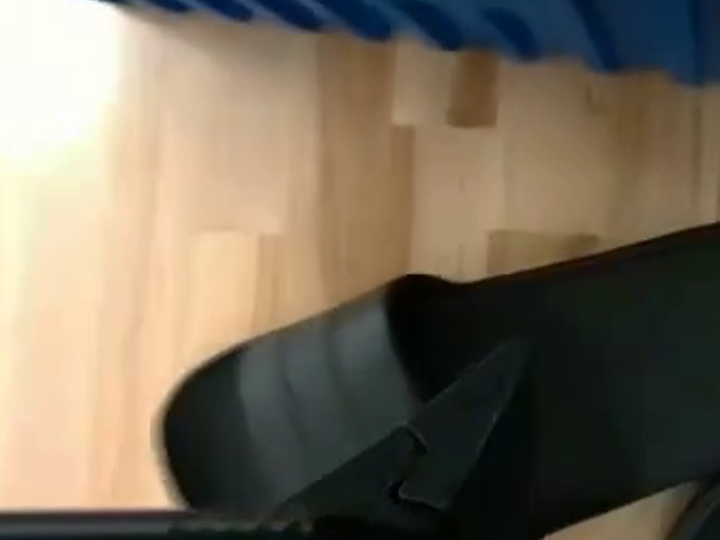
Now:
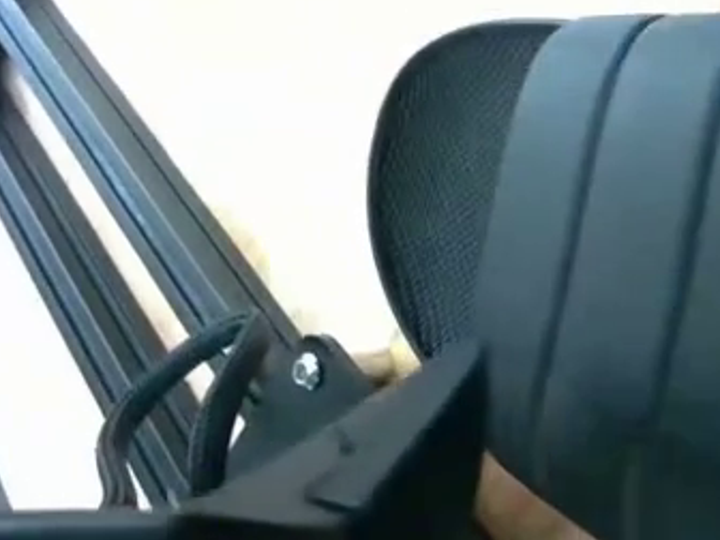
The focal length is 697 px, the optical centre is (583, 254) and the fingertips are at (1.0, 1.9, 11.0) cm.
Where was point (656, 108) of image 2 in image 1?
[308, 373]
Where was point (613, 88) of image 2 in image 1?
[286, 373]
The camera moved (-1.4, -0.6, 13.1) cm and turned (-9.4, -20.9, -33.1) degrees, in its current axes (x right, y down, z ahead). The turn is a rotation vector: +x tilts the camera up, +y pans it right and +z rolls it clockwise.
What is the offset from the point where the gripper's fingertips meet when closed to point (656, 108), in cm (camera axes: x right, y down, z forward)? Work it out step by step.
In image 1: (308, 373)
Lens distortion: small
Corrected for the turn = (308, 373) rotated by (9.4, 20.9, 33.1) degrees = (576, 170)
Parallax in x = 576 - 656 = -80 px
Pixels from centre = 576 - 583 = -7 px
Depth = (focal length * move right - pixels from centre * move ahead) / parallax = (697 * (-1.4) - (-7) * 13.1) / (-80) = (-975.8 - (-91.7)) / (-80) = -884.1 / (-80) = 11.1 cm
Right of the camera = (x - centre x) * depth / focal length = (656 - 583) * 11.1 / 697 = 1.2 cm
Down from the camera = (y - centre y) * depth / focal length = (108 - 254) * 11.1 / 697 = -2.3 cm
From the fingertips = (right, down, depth) - fingertips = (1.2, -2.3, 11.1) - (1.0, 1.9, 11.0) = (0.2, -4.2, 0.1) cm
If I closed now, would that point be between the fingertips? no
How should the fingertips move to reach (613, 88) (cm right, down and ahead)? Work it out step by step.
In image 1: (286, 373)
Lens distortion: small
Corrected for the turn = (286, 373) rotated by (9.4, 20.9, 33.1) degrees = (560, 160)
Parallax in y = 160 - 88 = 72 px
Pixels from centre = 160 - 254 = -94 px
Depth = (focal length * move down - pixels from centre * move ahead) / parallax = (697 * (-0.6) - (-94) * 13.1) / 72 = (-418.2 - (-1231.4)) / 72 = 813.2 / 72 = 11.3 cm
Right of the camera = (x - centre x) * depth / focal length = (613 - 583) * 11.3 / 697 = 0.5 cm
Down from the camera = (y - centre y) * depth / focal length = (88 - 254) * 11.3 / 697 = -2.7 cm
From the fingertips = (right, down, depth) - fingertips = (0.5, -2.7, 11.3) - (1.0, 1.9, 11.0) = (-0.5, -4.6, 0.3) cm
If I closed now, would that point be between the fingertips? no
